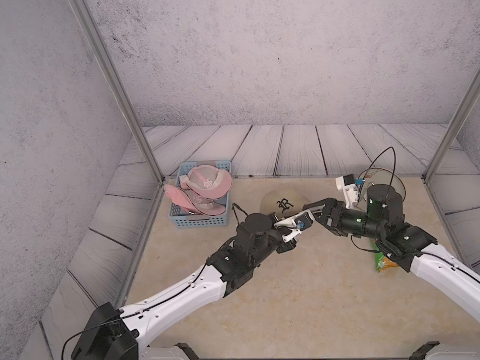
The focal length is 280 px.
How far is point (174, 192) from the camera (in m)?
1.022
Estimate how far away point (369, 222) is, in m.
0.621
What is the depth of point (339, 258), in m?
0.980
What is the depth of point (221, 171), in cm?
117.0
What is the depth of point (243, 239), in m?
0.561
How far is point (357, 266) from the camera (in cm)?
95.8
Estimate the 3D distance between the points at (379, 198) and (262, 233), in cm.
24.3
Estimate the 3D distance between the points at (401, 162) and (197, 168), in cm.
86.6
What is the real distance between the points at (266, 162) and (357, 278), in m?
0.588
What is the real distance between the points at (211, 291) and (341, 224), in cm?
31.7
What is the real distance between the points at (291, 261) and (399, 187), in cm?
45.1
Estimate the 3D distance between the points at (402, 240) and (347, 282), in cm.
41.9
